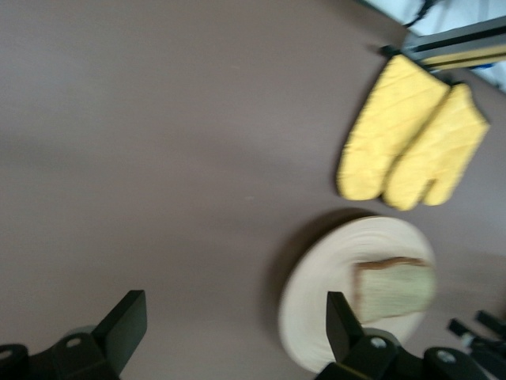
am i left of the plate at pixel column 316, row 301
Yes.
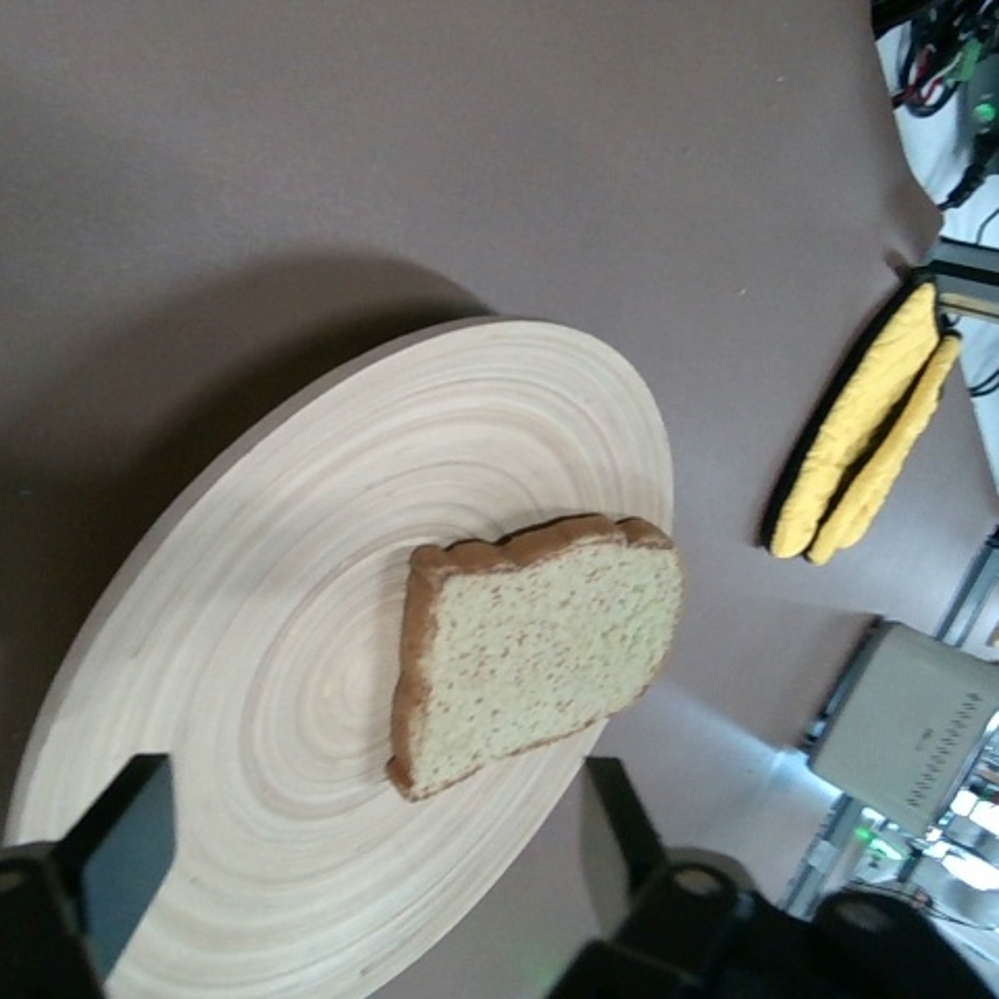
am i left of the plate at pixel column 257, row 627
No.
